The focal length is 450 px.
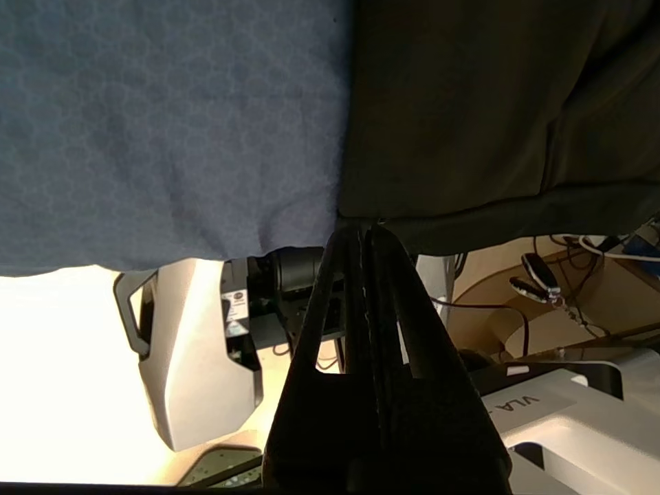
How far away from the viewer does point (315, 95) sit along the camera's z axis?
157mm

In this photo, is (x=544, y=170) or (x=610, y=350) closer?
(x=544, y=170)

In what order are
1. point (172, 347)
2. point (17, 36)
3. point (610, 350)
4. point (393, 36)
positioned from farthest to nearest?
1. point (172, 347)
2. point (610, 350)
3. point (393, 36)
4. point (17, 36)

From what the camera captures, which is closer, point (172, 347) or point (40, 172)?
point (40, 172)

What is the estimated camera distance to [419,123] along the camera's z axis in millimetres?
166

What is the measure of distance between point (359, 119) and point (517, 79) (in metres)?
0.061

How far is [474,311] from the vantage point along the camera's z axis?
1268 mm

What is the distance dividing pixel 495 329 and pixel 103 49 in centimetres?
130.2

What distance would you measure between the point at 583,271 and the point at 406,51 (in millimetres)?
1379

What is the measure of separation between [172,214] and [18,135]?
56 millimetres

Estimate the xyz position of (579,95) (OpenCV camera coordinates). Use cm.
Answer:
(10.0, -6.1, 18.0)

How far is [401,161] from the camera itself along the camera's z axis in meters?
0.176

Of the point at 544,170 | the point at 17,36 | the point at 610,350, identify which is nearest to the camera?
the point at 17,36

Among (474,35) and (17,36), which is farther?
(474,35)

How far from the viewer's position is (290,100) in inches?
6.06

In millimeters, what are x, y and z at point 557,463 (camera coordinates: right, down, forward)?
(169, 161, 330)

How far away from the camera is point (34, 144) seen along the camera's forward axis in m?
0.124

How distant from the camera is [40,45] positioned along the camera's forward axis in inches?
4.35

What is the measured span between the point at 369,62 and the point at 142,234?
0.344 ft

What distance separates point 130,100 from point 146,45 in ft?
0.054

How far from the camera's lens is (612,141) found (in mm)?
205

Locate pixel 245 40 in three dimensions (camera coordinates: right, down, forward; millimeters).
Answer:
(-26, -62, 135)

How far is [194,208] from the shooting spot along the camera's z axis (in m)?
0.171
